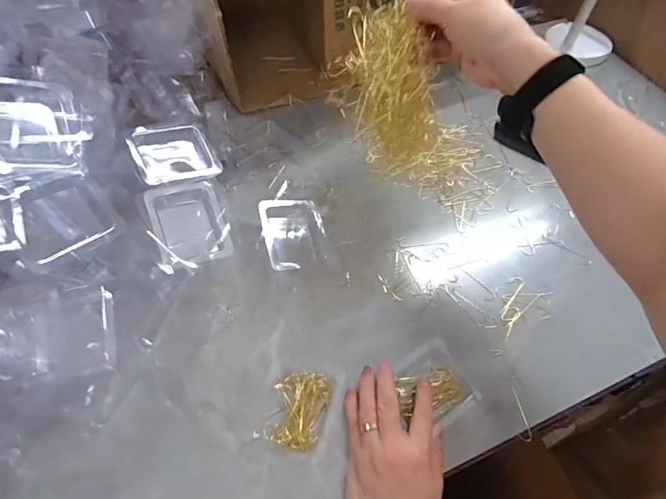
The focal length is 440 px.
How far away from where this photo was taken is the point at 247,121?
2.206ft

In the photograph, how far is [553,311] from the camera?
501 mm

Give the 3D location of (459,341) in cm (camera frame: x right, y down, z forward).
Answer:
(14.0, 10.1, 48.0)

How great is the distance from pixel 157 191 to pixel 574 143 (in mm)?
416

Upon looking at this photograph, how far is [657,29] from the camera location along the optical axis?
74.7 cm

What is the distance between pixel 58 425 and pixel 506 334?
46.2cm

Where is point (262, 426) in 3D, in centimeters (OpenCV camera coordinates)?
(-6.8, 17.0, 42.0)

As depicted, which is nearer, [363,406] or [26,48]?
[363,406]

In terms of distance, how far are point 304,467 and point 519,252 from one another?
1.180 feet

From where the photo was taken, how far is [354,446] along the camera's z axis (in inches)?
15.60

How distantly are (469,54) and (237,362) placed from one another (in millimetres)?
370

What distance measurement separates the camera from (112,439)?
0.416m

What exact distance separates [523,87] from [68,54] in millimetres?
476

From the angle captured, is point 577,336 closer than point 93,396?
No

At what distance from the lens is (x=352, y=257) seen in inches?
20.82

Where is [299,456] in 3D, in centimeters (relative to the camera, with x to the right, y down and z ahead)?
(-3.1, 19.1, 40.3)

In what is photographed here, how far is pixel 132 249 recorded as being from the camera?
1.598ft

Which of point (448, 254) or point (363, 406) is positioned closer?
point (363, 406)

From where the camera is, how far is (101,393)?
0.436 m

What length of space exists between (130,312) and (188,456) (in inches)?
6.59

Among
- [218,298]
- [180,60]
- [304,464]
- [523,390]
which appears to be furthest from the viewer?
[180,60]

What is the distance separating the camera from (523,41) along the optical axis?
0.337m

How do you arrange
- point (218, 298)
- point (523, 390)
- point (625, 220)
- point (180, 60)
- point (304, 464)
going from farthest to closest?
point (180, 60) → point (218, 298) → point (523, 390) → point (304, 464) → point (625, 220)
